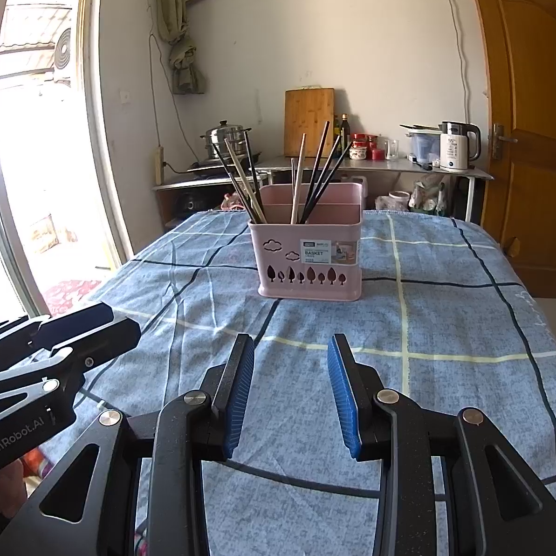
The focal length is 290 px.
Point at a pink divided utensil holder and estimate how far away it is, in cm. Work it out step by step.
Pixel: (312, 259)
Edge pixels: (252, 239), (360, 242)
Size in the image = sqrt((360 - 252)^2 + (242 - 239)^2) = 108 px
Actual size ≈ 13.8 cm
Depth = focal length * actual size / size in the image = 290 * 13.8 / 108 = 37.1 cm
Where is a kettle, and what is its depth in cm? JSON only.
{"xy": [454, 133], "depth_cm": 102.7}
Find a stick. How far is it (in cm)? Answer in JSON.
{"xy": [294, 222], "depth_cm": 35.0}
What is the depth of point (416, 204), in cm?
149.5
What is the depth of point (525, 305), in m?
0.305
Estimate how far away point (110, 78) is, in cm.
104.1
